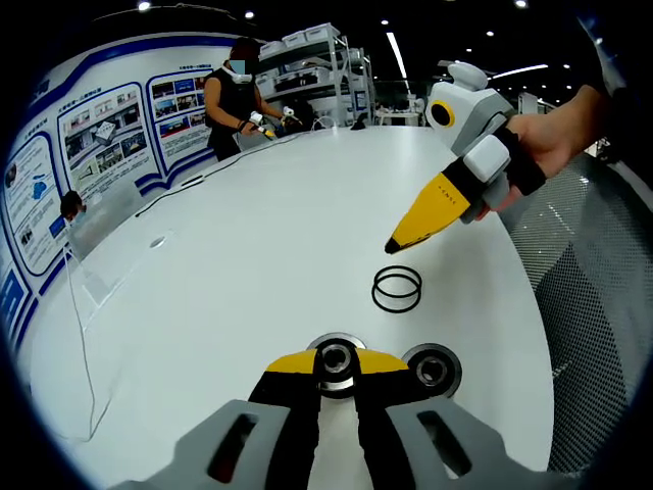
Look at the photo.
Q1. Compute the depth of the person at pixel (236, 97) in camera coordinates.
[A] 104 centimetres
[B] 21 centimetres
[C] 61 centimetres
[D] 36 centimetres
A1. A

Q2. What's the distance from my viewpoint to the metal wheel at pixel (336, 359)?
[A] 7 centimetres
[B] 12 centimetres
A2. B

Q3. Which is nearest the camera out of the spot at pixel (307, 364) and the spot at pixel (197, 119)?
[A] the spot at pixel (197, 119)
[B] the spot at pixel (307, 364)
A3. B

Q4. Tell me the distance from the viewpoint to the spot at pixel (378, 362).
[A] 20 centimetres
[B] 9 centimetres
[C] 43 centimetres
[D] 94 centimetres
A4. B

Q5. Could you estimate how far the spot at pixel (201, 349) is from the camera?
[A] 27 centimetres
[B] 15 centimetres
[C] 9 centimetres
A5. B

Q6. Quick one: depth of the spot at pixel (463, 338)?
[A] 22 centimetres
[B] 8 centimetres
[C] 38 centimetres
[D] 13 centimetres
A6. D

